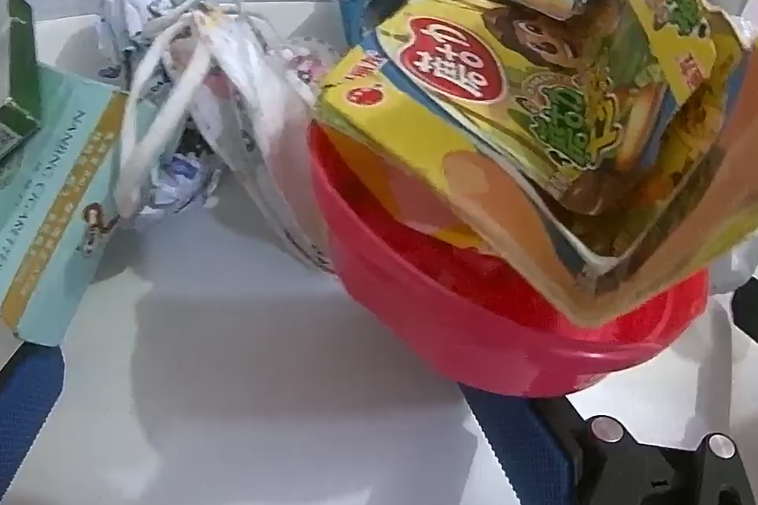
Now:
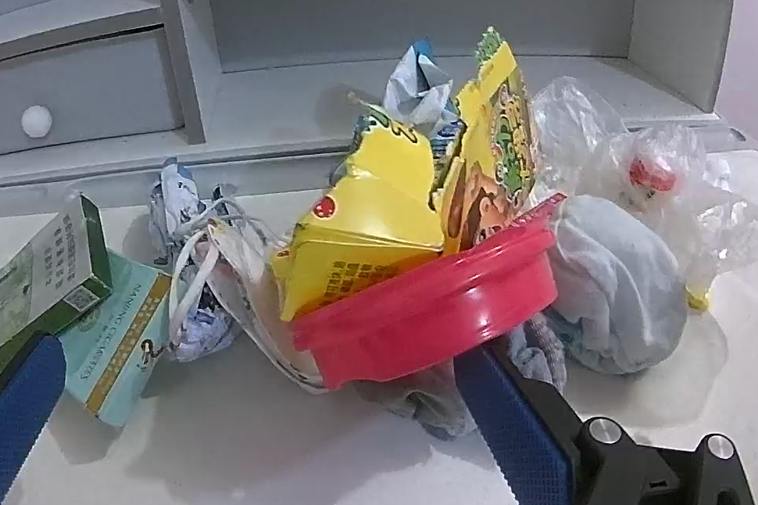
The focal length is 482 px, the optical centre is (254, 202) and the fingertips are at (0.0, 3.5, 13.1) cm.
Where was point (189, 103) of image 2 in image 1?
out of view
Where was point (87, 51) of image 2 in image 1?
out of view
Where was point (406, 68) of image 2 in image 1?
out of view
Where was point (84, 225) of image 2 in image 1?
[7, 29]
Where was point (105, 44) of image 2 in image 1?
out of view
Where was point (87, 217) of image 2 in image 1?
[14, 17]
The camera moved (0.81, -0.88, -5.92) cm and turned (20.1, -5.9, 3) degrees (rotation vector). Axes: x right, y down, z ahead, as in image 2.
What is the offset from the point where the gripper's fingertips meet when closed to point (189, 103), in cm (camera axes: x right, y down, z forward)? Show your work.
Match in image 1: out of view, so can't triangulate
Estimated depth: about 32.5 cm
Right of the camera: about -4.5 cm
Down from the camera: about -6.8 cm
Offset = (right, down, depth) - fingertips = (-4.5, -6.8, 32.5) - (0.0, 3.5, 13.1) = (-4.5, -10.3, 19.4) cm
Would closing now pinch that exact spot? no
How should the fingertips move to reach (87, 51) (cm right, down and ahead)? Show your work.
Match in image 1: out of view, so can't triangulate
Estimated depth: about 31.4 cm
Right of the camera: about -11.8 cm
Down from the camera: about -10.6 cm
Offset = (right, down, depth) - fingertips = (-11.8, -10.6, 31.4) - (0.0, 3.5, 13.1) = (-11.8, -14.1, 18.3) cm
Would closing now pinch that exact spot? no
